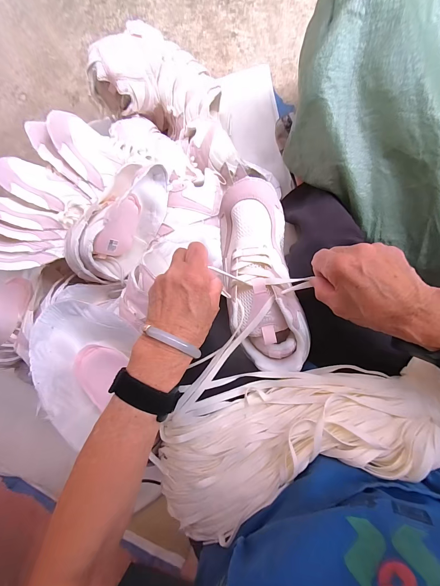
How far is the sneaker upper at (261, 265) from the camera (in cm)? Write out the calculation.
Edge pixels: (240, 178), (281, 373)
True size ≈ 25.6 cm
Size in pixels = sqrt((281 - 240)^2 + (373 - 178)^2) = 199 px
Focal length ≈ 280 px
Depth = focal length * true size / size in pixels = 280 * 25.6 / 199 = 36.0 cm
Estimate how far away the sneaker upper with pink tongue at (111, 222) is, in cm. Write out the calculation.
Edge pixels: (164, 168), (72, 272)
True size ≈ 26.2 cm
Size in pixels = sqrt((164 - 72)^2 + (272 - 168)^2) = 139 px
Depth = focal length * true size / size in pixels = 280 * 26.2 / 139 = 52.8 cm
